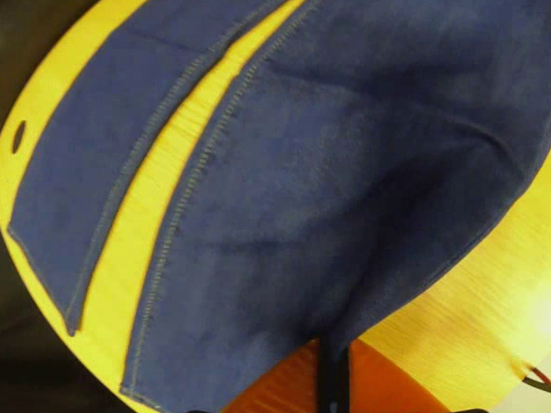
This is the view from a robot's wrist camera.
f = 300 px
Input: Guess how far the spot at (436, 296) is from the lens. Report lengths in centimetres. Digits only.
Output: 13.2
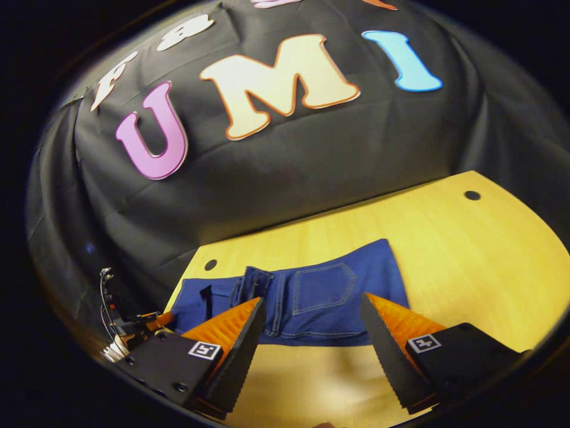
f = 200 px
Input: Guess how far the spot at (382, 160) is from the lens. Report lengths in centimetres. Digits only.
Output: 48.2
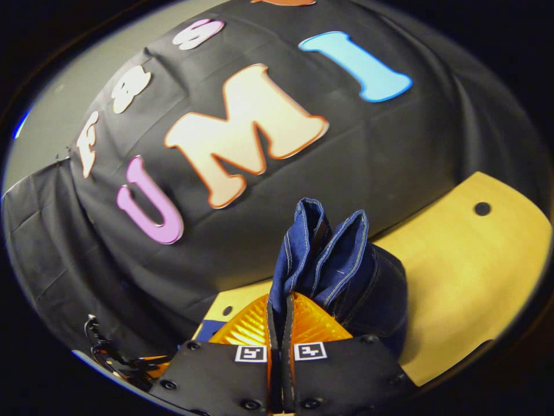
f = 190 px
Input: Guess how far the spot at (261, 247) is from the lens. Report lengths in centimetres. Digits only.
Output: 49.8
